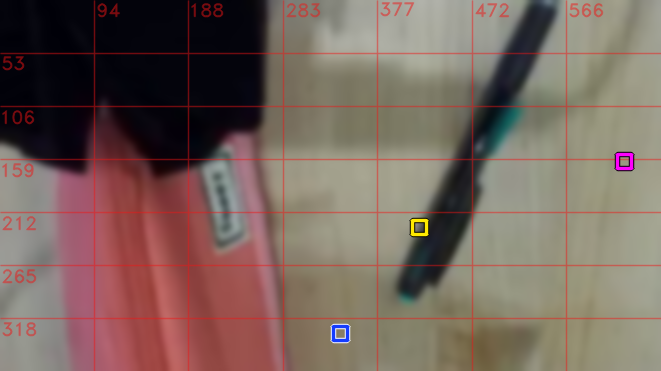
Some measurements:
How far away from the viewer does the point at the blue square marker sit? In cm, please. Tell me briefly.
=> Approximately 28.6 centimeters.
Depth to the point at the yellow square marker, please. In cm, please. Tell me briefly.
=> Approximately 27.7 centimeters.
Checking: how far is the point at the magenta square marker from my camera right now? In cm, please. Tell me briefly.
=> It's roughly 27.5 centimeters from the lens.
